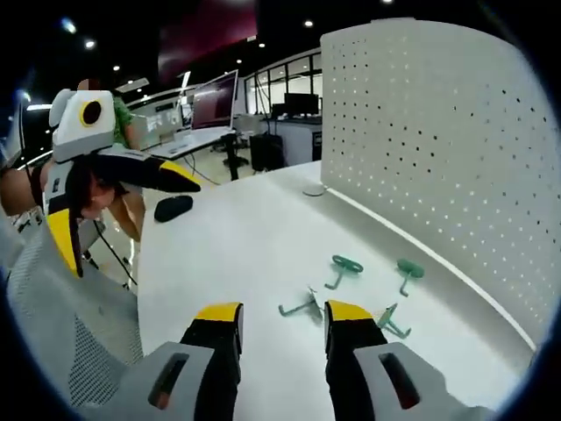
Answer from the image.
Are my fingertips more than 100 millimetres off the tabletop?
no
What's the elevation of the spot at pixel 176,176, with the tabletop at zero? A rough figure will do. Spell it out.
one hundred forty-three millimetres
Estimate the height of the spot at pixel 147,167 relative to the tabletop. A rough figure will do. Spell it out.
one hundred fifty-eight millimetres
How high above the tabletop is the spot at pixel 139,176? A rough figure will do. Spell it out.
one hundred fifty-two millimetres
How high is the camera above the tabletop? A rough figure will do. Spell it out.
one hundred ninety-two millimetres
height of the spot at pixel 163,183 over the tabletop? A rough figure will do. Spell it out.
one hundred thirty-nine millimetres
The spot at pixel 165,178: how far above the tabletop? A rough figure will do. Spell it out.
one hundred forty-three millimetres
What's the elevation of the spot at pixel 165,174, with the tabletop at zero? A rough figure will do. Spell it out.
one hundred forty-seven millimetres
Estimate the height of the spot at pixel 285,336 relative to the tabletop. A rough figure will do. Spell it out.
zero millimetres
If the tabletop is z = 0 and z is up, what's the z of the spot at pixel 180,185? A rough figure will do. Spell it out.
one hundred thirty-four millimetres
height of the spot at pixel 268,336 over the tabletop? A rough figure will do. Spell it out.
zero millimetres
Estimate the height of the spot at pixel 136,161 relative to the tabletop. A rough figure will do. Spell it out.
one hundred sixty-seven millimetres
